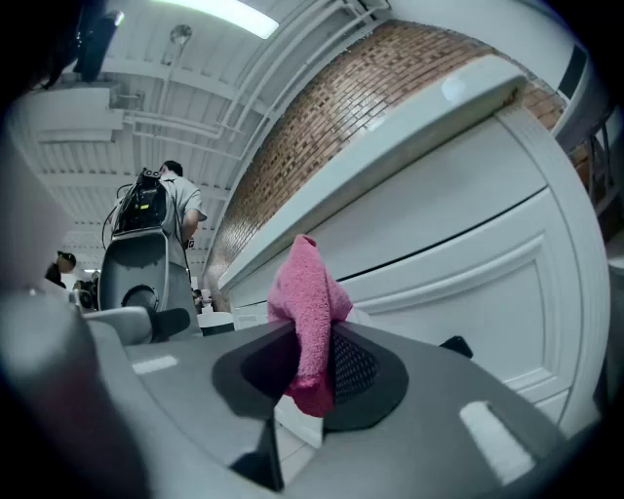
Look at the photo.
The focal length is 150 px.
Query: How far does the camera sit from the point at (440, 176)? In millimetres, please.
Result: 114
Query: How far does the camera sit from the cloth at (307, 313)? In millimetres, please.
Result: 94
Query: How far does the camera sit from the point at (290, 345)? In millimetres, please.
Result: 82
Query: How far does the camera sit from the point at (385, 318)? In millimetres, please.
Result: 154
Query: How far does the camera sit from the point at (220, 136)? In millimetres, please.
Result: 1505
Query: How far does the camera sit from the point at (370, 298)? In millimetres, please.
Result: 166
